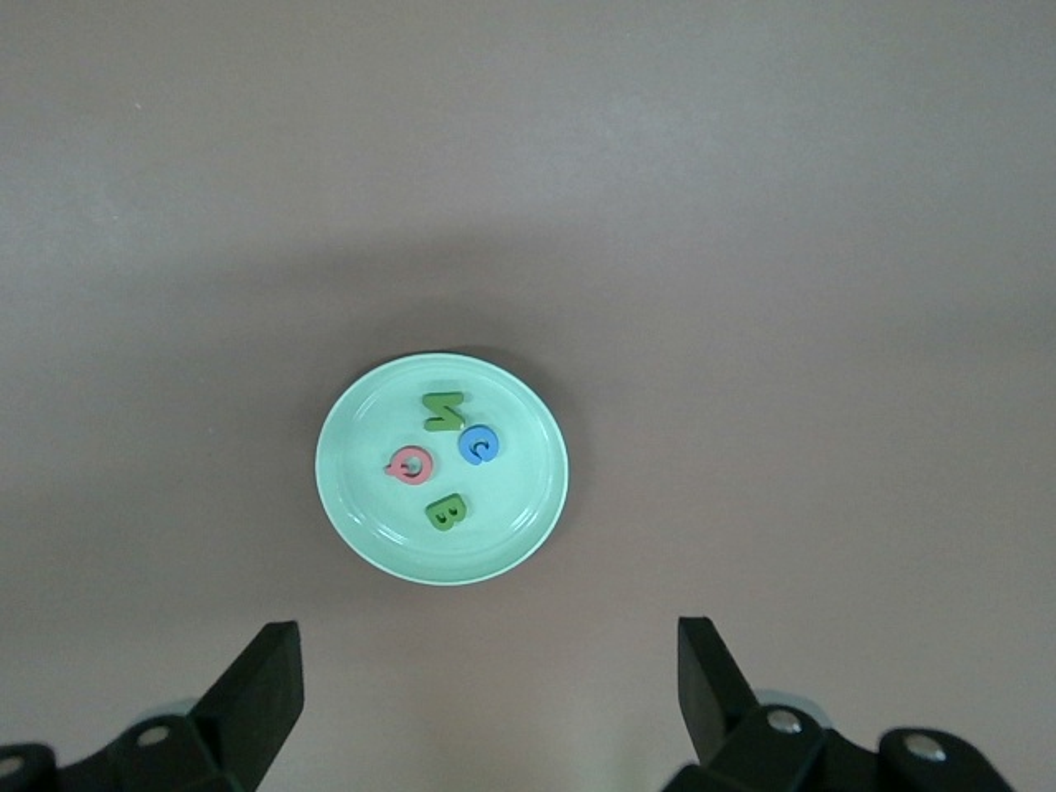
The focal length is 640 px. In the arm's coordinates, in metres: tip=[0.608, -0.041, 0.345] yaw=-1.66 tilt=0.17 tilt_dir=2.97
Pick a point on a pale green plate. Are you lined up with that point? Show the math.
Pale green plate: at (512, 494)
Where the gripper would land: (519, 348)
Gap right in the picture ≈ -0.008 m
Gap up in the picture ≈ -0.122 m
Picture right, in the arm's axes = (cos(yaw), sin(yaw)) = (cos(-1.66), sin(-1.66)) = (-0.089, -0.996)
Picture up, in the arm's axes = (-sin(yaw), cos(yaw)) = (0.996, -0.089)
Move = gap right · picture right + gap up · picture up = -0.008 · (-0.089, -0.996) + (-0.122) · (0.996, -0.089) = (-0.121, 0.019) m
New position = tip + move = (0.608, -0.041) + (-0.121, 0.019) = (0.487, -0.022) m
Length of the move = √((-0.121)² + 0.019²) = 0.122 m
Lined up (within 0.02 m)? 0.122 ≥ 0.02, so no
